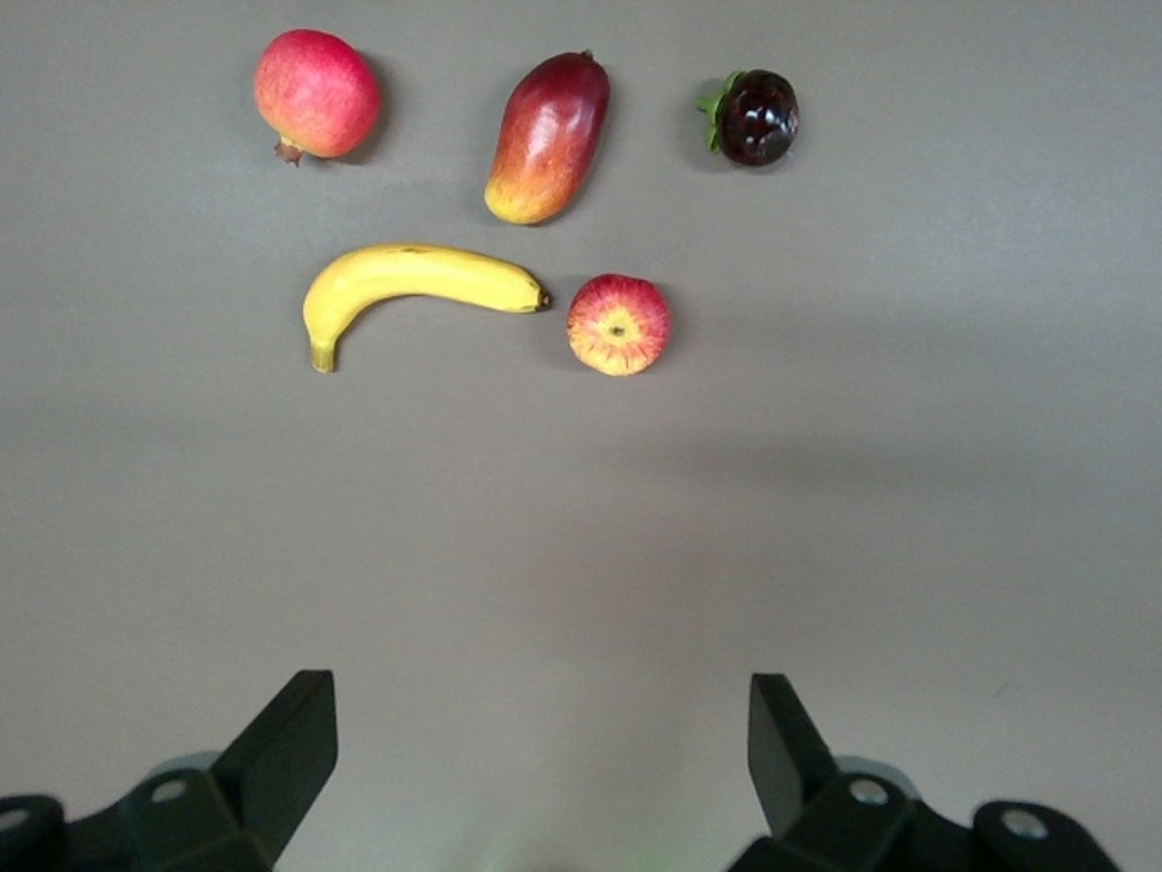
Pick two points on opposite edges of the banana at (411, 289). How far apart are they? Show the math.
Actual span ≈ 16.1 cm
Endpoints: (305, 321), (507, 262)
Span in the image = √((507 − 305)² + (321 − 262)²) = 210 px
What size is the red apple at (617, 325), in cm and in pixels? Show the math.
Actual span ≈ 7.2 cm
Endpoints: (567, 325), (669, 325)
Span in the image = 669 − 567 = 102 px
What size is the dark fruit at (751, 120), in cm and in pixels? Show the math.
Actual span ≈ 6.3 cm
Endpoints: (739, 71), (762, 165)
Span in the image = √((762 − 739)² + (165 − 71)²) = 97 px
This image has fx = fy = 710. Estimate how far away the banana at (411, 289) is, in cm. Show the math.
Depth = focal length × actual span / span in the image = 710 × 16.1 / 210 = 54.4 cm
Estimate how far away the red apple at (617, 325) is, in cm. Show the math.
Depth = focal length × actual span / span in the image = 710 × 7.2 / 102 = 50.1 cm
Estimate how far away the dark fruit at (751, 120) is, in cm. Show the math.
Depth = focal length × actual span / span in the image = 710 × 6.3 / 97 = 46.1 cm
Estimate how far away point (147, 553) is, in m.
0.613
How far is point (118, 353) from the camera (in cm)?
56.8
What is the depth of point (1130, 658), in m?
0.623
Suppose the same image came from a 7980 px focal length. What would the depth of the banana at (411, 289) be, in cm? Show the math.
Depth = focal length × actual span / span in the image = 7980 × 16.1 / 210 = 611.8 cm
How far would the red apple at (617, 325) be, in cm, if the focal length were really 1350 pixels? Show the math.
Depth = focal length × actual span / span in the image = 1350 × 7.2 / 102 = 95.3 cm
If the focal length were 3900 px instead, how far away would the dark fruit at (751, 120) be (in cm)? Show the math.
Depth = focal length × actual span / span in the image = 3900 × 6.3 / 97 = 253.3 cm
